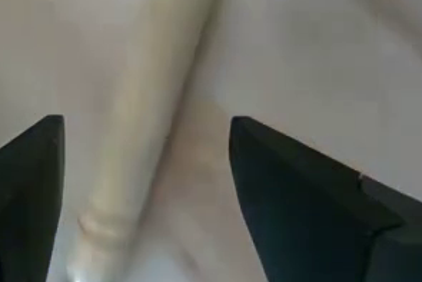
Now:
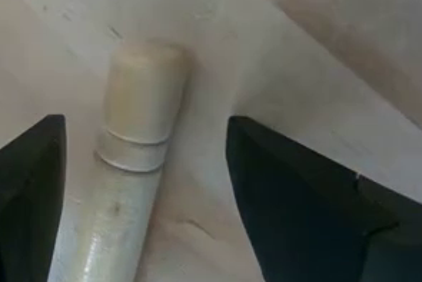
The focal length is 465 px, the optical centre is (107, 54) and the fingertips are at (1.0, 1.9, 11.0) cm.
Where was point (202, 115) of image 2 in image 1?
[225, 45]
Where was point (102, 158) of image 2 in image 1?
[124, 80]
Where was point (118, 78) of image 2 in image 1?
[148, 9]
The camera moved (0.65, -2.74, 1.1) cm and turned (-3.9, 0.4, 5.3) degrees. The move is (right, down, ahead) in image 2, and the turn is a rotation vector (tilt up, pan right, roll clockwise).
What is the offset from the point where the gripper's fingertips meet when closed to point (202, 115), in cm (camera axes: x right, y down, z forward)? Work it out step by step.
Match in image 1: (225, 45)
Lens distortion: small
Without the rotation = (225, 45) rotated by (3.9, -0.4, -5.3) degrees = (219, 3)
Disparity in y = 3 − 115 = -112 px
Pixels from centre = 3 − 54 = -51 px
Depth = (focal length × move down − pixels from centre × move ahead) ÷ disparity = (465 × (-2.74) − (-51) × 1.1) ÷ (-112) = (-1274.1 − (-56.1)) ÷ (-112) = -1218 ÷ (-112) = 10.9 cm
Right of the camera = (x − centre x) × depth ÷ focal length = (202 − 107) × 10.9 ÷ 465 = 2.2 cm
Down from the camera = (y − centre y) × depth ÷ focal length = (115 − 54) × 10.9 ÷ 465 = 1.4 cm
Offset = (right, down, depth) − fingertips = (2.2, 1.4, 10.9) − (1.0, 1.9, 11.0) = (1.2, -0.5, -0.1) cm
Would closing now pinch that exact spot? yes
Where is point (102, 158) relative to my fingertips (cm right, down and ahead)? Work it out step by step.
Match in image 1: (124, 80)
Lens distortion: small
Without the rotation = (124, 80) rotated by (3.9, -0.4, -5.3) degrees = (122, 47)
Disparity in y = 47 − 158 = -111 px
Pixels from centre = 47 − 54 = -7 px
Depth = (focal length × move down − pixels from centre × move ahead) ÷ disparity = (465 × (-2.74) − (-7) × 1.1) ÷ (-111) = (-1274.1 − (-7.7)) ÷ (-111) = -1266.4 ÷ (-111) = 11.4 cm
Right of the camera = (x − centre x) × depth ÷ focal length = (102 − 107) × 11.4 ÷ 465 = -0.1 cm
Down from the camera = (y − centre y) × depth ÷ focal length = (158 − 54) × 11.4 ÷ 465 = 2.5 cm
Offset = (right, down, depth) − fingertips = (-0.1, 2.5, 11.4) − (1.0, 1.9, 11.0) = (-1.1, 0.6, 0.4) cm
Would closing now pinch that exact spot? yes
